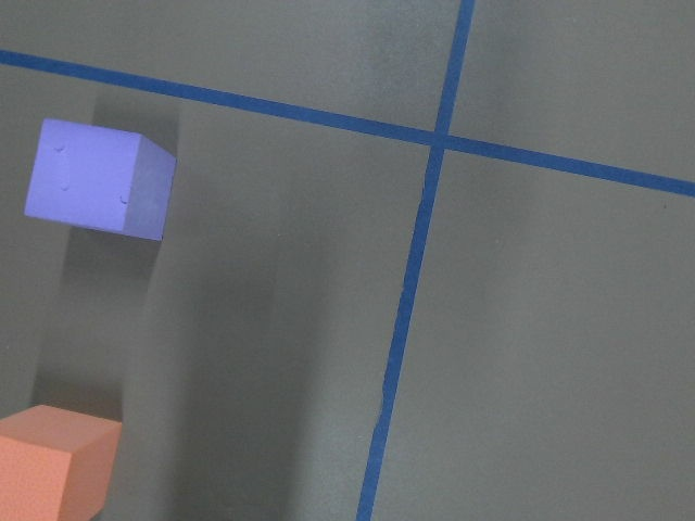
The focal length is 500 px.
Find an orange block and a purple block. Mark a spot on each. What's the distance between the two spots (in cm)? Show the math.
Orange block: at (53, 455), depth: about 28.7 cm
Purple block: at (100, 178), depth: about 29.9 cm
Offset across the image: about 16.3 cm
Depth offset = 29.9 - 28.7 = 1.2 cm
Distance = sqrt(offset across the image^2 + depth offset^2) = sqrt(16.3^2 + 1.2^2) = 16.3 cm
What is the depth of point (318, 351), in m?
0.352
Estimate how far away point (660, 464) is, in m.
0.344
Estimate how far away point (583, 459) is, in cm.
34.5
